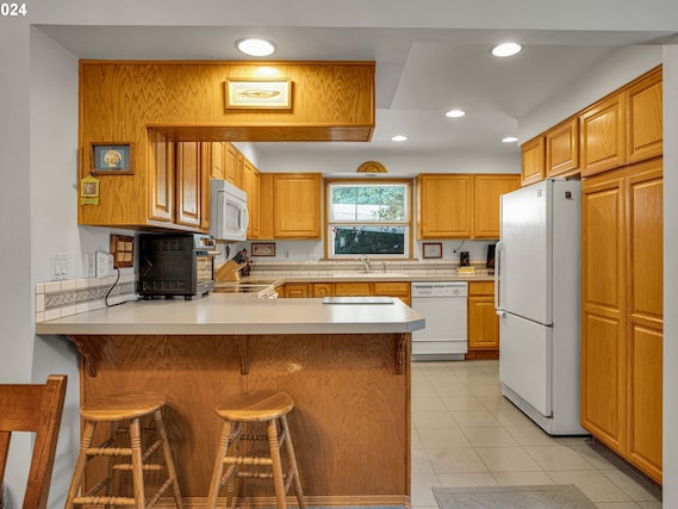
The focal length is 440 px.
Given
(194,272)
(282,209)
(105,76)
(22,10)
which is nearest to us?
(22,10)

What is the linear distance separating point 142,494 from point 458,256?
4446 mm

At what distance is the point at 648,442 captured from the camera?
2122 mm

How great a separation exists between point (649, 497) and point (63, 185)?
3.07 meters

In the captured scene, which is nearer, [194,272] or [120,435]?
[120,435]

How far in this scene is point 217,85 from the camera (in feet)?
6.71

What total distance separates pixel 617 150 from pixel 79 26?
8.59 ft

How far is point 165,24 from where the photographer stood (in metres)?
1.73

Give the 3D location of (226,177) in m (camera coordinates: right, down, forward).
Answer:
(-0.88, -0.61, 3.50)

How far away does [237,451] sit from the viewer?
185 cm

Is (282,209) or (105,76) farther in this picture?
(282,209)

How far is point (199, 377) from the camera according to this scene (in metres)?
2.01

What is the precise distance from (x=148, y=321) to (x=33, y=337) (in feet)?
1.44

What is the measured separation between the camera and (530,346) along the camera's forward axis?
300 centimetres

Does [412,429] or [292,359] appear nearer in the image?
[292,359]

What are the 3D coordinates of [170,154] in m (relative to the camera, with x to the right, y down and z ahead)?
(-0.89, -0.53, 2.37)

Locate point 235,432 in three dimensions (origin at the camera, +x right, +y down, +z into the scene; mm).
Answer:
(-418, 718, 1800)

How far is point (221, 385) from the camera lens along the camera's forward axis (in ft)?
6.60

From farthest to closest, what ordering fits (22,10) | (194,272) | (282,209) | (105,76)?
(282,209) > (194,272) > (105,76) > (22,10)

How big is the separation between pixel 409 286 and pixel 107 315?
10.8 ft

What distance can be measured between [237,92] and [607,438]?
270cm

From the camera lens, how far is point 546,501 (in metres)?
2.07

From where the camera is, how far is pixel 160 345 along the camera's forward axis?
79.3 inches
